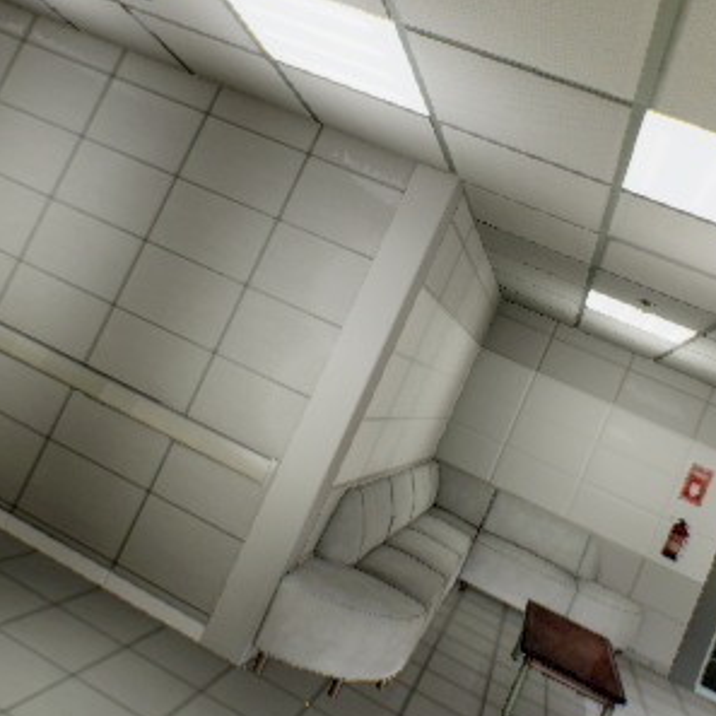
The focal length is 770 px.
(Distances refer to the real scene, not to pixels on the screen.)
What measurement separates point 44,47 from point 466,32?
4.17 meters

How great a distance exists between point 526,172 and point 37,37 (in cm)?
393

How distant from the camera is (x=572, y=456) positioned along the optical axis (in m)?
9.40

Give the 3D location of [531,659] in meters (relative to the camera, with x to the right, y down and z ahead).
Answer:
(1.31, 2.18, 5.84)

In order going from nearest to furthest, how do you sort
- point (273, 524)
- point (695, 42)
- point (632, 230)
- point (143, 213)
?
point (695, 42) < point (632, 230) < point (273, 524) < point (143, 213)

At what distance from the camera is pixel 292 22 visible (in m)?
3.45

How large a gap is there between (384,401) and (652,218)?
2519mm

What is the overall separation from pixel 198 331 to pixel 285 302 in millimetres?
620

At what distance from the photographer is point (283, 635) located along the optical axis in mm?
4900

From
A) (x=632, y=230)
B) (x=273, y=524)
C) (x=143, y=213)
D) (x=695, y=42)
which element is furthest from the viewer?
(x=143, y=213)

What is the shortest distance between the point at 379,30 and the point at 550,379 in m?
7.04

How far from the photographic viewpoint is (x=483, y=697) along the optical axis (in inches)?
239

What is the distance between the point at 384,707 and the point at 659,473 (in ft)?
17.3

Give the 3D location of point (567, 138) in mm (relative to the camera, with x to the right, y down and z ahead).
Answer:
(945, -992, 3306)

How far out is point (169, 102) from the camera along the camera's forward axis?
5.41m

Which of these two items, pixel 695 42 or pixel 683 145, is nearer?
pixel 695 42

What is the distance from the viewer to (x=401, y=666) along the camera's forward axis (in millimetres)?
5455

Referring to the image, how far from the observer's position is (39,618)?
4.52m

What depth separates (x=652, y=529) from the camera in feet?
29.9

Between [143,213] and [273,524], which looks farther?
[143,213]

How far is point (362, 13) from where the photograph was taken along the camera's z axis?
118 inches

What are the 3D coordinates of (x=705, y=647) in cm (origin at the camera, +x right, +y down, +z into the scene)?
(399, 325, 887)

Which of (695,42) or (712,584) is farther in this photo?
(712,584)
